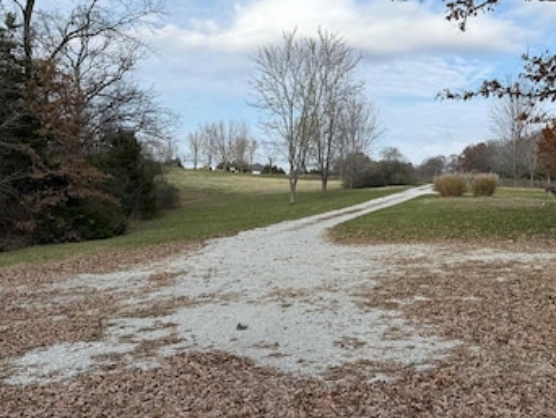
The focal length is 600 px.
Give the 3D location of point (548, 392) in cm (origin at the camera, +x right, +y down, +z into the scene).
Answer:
(202, 138, 431)

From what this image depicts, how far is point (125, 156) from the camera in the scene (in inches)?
1245

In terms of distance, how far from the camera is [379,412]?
13.7 feet

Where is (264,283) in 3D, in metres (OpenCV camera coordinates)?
(-0.21, 1.27, 10.40)

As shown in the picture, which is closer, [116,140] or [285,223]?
[285,223]

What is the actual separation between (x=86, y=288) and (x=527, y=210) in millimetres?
14237

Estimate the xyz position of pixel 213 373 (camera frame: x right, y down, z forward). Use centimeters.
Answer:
(-54, 143, 543)

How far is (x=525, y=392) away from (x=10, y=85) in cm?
2252

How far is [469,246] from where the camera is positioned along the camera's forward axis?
1406 centimetres

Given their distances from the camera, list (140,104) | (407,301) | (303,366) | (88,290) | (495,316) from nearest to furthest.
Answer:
(303,366) → (495,316) → (407,301) → (88,290) → (140,104)

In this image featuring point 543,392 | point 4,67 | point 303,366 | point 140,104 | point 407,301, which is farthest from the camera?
point 140,104

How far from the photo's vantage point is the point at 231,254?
14.9 m

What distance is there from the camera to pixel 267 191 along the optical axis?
4905cm

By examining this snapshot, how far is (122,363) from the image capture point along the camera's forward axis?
6.05m

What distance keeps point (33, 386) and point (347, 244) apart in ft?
36.3

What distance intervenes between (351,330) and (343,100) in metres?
33.4

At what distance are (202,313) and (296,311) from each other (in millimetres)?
1286

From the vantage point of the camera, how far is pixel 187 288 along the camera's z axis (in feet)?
34.3

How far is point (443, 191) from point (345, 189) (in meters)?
16.6

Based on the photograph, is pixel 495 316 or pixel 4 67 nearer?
pixel 495 316

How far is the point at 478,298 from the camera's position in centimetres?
794

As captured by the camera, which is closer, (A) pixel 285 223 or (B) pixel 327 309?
(B) pixel 327 309

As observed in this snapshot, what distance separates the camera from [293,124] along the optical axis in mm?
33735
